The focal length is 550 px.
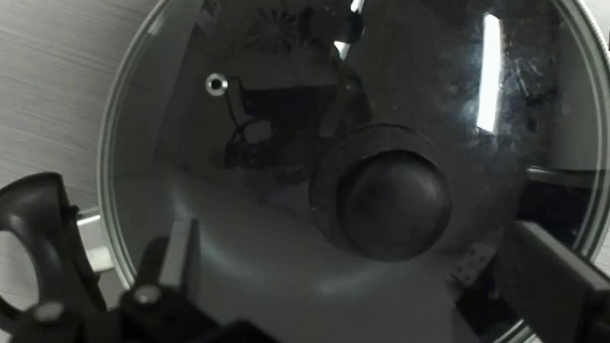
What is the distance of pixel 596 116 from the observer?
0.849 feet

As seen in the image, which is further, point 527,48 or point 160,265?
point 527,48

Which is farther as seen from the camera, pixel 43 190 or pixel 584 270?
pixel 43 190

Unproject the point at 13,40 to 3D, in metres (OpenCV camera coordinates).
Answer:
(-0.185, -0.083, 0.331)

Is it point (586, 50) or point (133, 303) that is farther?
point (586, 50)

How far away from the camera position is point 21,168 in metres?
0.348

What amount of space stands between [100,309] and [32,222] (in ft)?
0.182

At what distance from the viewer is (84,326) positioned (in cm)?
10.3

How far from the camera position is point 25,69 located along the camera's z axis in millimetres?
335

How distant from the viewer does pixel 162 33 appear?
239 mm

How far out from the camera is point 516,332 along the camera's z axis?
0.257 m

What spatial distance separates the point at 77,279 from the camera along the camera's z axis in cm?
25.6

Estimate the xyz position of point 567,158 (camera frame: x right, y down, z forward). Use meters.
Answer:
(0.118, -0.006, 0.264)

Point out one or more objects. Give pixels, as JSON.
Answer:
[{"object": "lid", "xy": [273, 146]}]

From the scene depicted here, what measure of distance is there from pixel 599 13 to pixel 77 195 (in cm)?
36.6

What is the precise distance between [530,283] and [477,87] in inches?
5.15

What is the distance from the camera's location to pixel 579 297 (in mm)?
133

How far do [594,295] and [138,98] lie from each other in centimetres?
19.3
